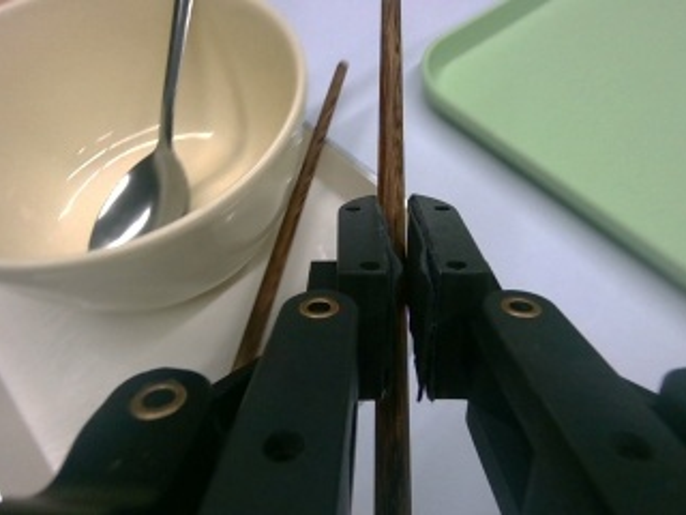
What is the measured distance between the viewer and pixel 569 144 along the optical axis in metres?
0.207

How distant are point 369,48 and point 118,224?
0.163 meters

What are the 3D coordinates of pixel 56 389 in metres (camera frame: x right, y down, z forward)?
(-0.096, 0.044, 0.160)

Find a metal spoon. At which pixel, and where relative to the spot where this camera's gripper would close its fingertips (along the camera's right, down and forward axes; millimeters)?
(146,170), offset (-80, -26, 62)

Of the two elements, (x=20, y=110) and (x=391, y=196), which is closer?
(x=391, y=196)

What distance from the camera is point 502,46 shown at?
247 millimetres

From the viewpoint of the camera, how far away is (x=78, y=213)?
0.194m

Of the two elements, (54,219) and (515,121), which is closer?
(54,219)

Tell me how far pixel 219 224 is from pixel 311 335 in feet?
0.198

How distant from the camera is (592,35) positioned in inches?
9.84

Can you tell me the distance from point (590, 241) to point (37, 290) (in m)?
0.189

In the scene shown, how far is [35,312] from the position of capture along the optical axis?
0.578 feet

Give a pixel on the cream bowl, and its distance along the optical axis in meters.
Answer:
(48, 138), 0.184 meters

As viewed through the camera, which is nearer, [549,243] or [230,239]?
[230,239]

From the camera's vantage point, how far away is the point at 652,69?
0.233 meters

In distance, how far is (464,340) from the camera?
0.272 feet

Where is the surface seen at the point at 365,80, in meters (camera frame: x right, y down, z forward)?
(0.012, -0.091, 0.240)

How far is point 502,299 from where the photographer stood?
0.252ft

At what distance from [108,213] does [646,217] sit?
8.26 inches

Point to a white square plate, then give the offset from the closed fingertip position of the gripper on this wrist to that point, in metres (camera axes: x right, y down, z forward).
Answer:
(112, 355), offset (-0.090, 0.039, 0.059)
